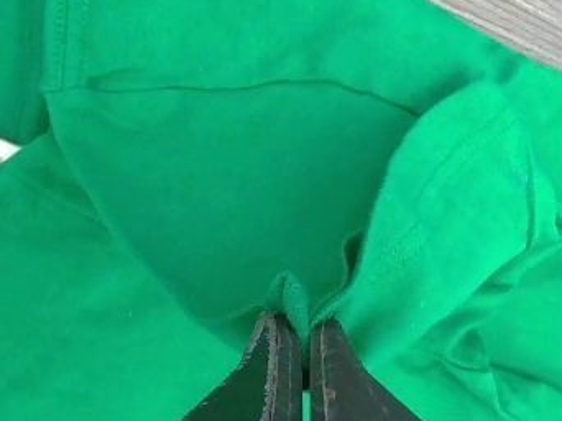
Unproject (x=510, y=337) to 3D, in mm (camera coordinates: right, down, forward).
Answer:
(103, 57, 280)

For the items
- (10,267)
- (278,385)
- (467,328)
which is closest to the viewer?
(278,385)

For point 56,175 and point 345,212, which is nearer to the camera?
point 56,175

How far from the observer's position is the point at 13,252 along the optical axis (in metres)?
0.224

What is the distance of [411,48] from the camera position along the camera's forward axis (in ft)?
0.855

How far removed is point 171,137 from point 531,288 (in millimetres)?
170

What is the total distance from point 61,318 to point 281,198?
9.1cm

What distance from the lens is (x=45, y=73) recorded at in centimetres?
22.6

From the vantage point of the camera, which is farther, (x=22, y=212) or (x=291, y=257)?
(x=291, y=257)

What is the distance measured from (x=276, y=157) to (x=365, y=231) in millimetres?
47

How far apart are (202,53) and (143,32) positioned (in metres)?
0.021

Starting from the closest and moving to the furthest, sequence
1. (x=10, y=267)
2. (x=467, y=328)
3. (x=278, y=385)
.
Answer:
(x=278, y=385), (x=10, y=267), (x=467, y=328)

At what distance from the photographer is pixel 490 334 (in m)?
0.278

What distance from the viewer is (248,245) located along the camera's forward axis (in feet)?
0.807

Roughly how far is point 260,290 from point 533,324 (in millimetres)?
130

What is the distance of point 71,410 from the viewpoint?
23.1 centimetres

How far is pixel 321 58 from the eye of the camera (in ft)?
0.820

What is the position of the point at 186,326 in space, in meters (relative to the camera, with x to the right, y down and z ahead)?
(-0.035, 0.044, 0.243)

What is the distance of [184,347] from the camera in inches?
9.57

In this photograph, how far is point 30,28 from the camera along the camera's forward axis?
230 millimetres

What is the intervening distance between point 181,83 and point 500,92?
0.132m

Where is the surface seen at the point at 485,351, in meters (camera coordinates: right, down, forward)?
(0.090, 0.062, 0.275)

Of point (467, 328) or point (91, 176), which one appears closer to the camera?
point (91, 176)
